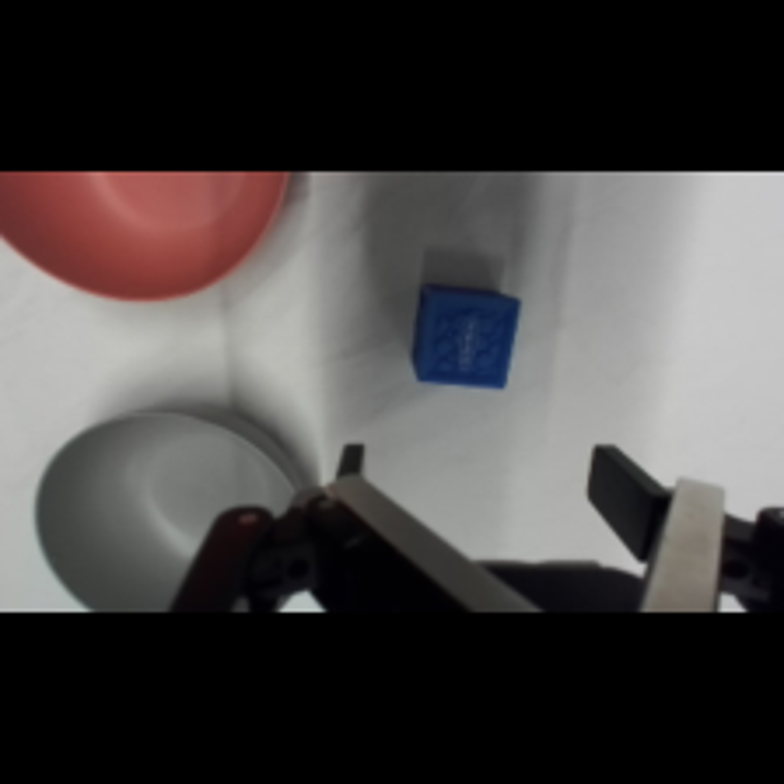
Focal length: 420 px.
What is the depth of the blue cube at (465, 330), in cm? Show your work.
True span: about 5.6 cm
Edges: (461, 382), (470, 288)
Span in the image = sqrt((470 - 461)^2 + (382 - 288)^2) = 94 px
Distance = focal length * true span / span in the image = 420 * 5.6 / 94 = 25.0 cm
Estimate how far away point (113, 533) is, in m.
0.31
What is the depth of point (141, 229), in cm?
26.9
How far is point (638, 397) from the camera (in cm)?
31.0
